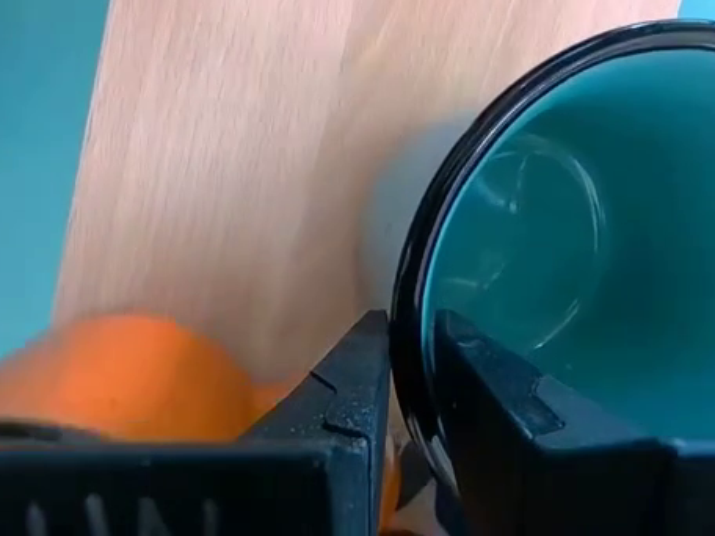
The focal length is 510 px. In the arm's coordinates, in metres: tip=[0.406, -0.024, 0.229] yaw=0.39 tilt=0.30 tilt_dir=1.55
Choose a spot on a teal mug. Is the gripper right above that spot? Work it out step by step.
Teal mug: at (645, 240)
Spot straight below the gripper: (376, 285)
Gap right in the picture ≈ 0.078 m
Gap up in the picture ≈ 0.020 m
Picture right, in the arm's axes = (cos(yaw), sin(yaw)) = (cos(0.39), sin(0.39)) = (0.925, 0.380)
Picture up, in the arm's axes = (-sin(yaw), cos(yaw)) = (-0.380, 0.925)
Move = gap right × picture right + gap up × picture up = 0.078 × (0.925, 0.380) + 0.020 × (-0.380, 0.925) = (0.065, 0.048) m
Goal = tip + move = (0.406, -0.024) + (0.065, 0.048) = (0.471, 0.024) m
Distance to move = √(0.065² + 0.048²) = 0.081 m
Lined up (within 0.02 m)? 0.081 ≥ 0.02, so no
